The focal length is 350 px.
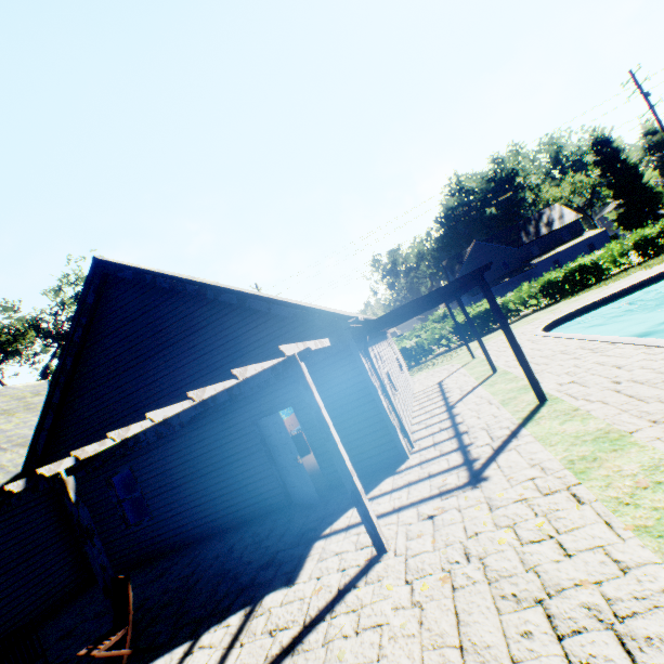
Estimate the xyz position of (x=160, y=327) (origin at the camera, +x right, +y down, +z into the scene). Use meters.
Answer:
(-4.54, -0.10, 9.27)

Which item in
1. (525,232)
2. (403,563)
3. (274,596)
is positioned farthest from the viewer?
(525,232)

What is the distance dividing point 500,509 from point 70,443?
1128cm

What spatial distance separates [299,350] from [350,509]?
11.4ft

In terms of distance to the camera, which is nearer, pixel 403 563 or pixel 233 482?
pixel 403 563

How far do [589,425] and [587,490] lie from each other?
1.86 m

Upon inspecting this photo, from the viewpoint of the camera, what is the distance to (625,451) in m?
4.44

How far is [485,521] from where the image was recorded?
14.2 feet

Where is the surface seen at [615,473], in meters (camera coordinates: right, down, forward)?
(3.42, 1.72, 4.10)

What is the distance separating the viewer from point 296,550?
602 centimetres

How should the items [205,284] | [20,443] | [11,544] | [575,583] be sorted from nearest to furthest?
[575,583]
[205,284]
[11,544]
[20,443]

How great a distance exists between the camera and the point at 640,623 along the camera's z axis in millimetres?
2440

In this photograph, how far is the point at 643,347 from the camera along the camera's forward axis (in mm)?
7662

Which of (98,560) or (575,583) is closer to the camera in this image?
(575,583)

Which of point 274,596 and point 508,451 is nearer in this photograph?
point 274,596

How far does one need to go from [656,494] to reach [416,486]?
347 centimetres

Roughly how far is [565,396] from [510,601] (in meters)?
5.15

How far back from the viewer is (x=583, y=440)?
5149 mm

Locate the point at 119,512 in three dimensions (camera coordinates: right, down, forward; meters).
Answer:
(-5.93, 5.06, 9.71)

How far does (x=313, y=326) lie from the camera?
27.1 feet

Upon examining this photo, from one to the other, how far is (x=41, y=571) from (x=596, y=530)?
41.3 ft

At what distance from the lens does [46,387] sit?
15.9 m

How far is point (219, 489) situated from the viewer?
8.95 meters
